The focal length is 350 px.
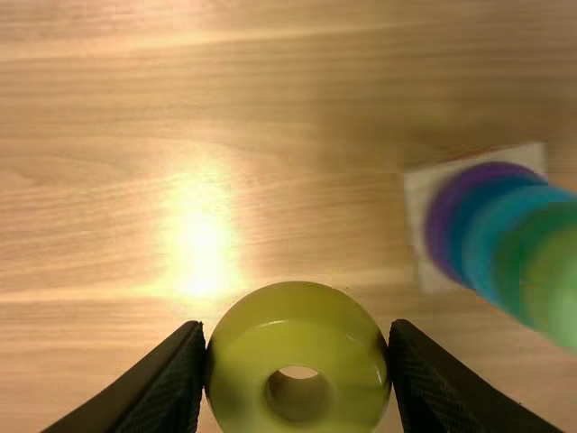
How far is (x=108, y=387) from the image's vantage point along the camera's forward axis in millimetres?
61

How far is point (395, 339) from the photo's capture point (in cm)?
8.3

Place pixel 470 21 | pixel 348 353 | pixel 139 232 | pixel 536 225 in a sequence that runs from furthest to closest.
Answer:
1. pixel 139 232
2. pixel 470 21
3. pixel 536 225
4. pixel 348 353

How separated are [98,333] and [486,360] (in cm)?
29.6

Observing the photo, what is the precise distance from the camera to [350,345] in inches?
3.16

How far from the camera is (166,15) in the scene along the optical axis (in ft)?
0.683

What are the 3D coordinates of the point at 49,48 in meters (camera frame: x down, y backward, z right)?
(-0.102, -0.213, -0.148)

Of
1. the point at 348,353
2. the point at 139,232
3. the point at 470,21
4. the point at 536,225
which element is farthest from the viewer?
the point at 139,232

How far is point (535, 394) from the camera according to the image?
0.905ft

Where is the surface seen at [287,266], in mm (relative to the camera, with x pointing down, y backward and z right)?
(36, -249, -3)

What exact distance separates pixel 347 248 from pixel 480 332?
123 mm

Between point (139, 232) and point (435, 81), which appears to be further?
point (139, 232)

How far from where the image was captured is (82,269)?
0.250 meters

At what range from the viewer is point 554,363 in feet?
0.883

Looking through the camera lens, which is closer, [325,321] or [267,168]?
[325,321]

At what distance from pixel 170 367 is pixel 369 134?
191mm

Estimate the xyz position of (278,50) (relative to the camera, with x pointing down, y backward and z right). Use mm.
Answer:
(-100, -213, -8)

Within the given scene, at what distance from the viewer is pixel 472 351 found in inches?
10.49

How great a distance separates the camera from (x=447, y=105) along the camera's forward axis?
221mm

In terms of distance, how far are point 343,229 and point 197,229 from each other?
10.0 centimetres

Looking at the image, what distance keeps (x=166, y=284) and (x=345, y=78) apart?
0.186 m

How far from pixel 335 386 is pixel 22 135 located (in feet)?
0.825
